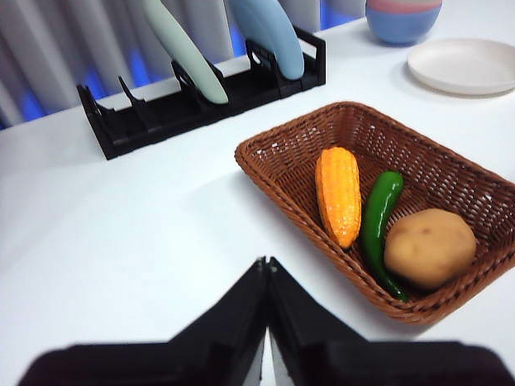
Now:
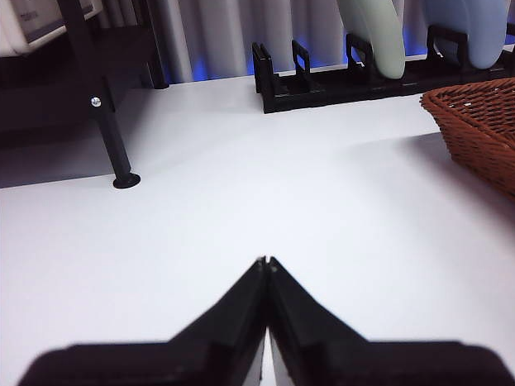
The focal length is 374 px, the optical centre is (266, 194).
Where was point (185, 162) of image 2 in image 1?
[33, 245]
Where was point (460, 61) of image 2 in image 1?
[275, 76]
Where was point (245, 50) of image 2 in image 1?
[73, 77]
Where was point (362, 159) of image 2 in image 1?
[201, 206]
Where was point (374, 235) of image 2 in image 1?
[213, 292]
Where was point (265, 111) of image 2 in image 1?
[107, 157]
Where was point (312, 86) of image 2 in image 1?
[148, 125]
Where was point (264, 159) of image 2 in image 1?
[113, 224]
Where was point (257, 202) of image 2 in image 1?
[112, 281]
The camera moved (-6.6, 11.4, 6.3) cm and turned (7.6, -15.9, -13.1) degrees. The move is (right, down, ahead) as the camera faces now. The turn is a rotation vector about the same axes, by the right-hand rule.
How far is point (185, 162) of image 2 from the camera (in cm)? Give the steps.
Match in image 1: (33, 245)
Lens distortion: small
With the camera's turn undone = (33, 245) rotated by (-7.6, 15.9, 13.1) degrees = (145, 249)
Parallax in y = 249 - 162 = 87 px
Pixels from centre = 249 - 194 = 55 px
Depth = (focal length × move down - pixels from centre × move ahead) / parallax = (374 × 11.4 - 55 × 6.3) / 87 = (4263.6 - 346.5) / 87 = 3917.1 / 87 = 45.0 cm
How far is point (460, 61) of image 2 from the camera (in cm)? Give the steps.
Match in image 1: (275, 76)
Lens distortion: small
With the camera's turn undone = (275, 76) rotated by (-7.6, 15.9, 13.1) degrees = (402, 141)
Parallax in y = 141 - 61 = 80 px
Pixels from centre = 141 - 194 = -53 px
Depth = (focal length × move down - pixels from centre × move ahead) / parallax = (374 × 11.4 - (-53) × 6.3) / 80 = (4263.6 - (-333.9)) / 80 = 4597.5 / 80 = 57.5 cm
